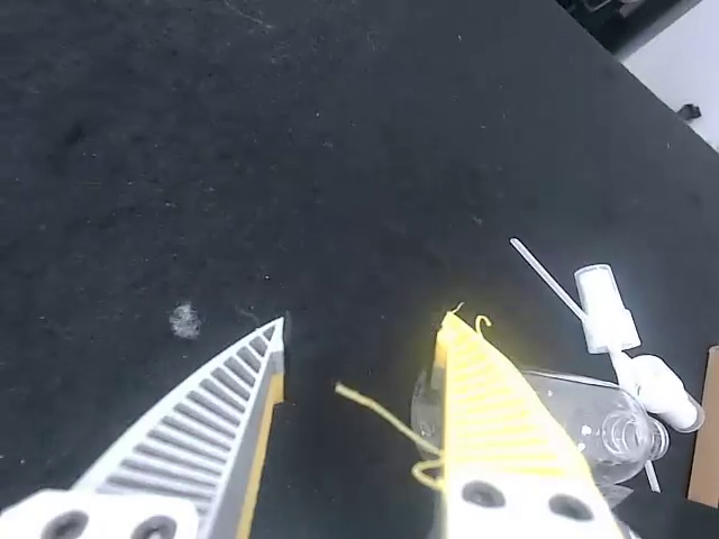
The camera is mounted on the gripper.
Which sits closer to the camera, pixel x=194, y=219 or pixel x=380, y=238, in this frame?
pixel x=194, y=219
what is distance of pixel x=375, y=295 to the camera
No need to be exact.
8 inches
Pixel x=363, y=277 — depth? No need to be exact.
8 inches
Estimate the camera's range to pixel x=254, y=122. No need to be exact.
9 inches
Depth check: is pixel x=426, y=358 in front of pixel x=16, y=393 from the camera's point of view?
no
